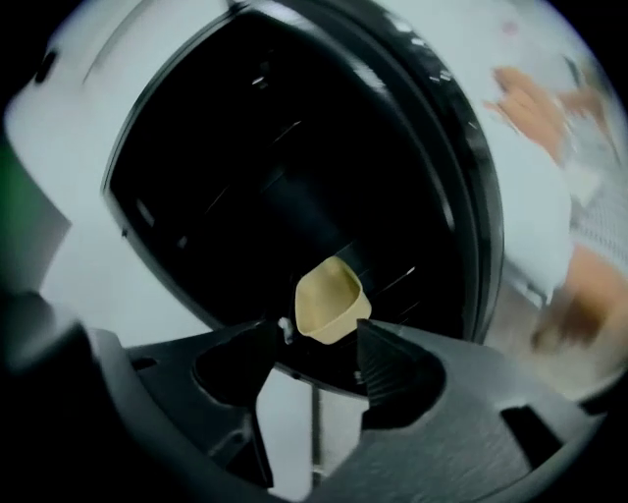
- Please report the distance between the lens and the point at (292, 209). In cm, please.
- 41.0 centimetres.
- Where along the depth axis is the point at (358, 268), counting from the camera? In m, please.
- 0.459 metres.
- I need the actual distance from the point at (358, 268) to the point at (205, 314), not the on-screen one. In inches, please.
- 16.2 inches.
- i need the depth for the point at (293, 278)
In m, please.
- 0.408 metres.
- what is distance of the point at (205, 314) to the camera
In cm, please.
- 17.7 centimetres.
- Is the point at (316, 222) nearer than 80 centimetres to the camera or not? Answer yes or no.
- Yes.
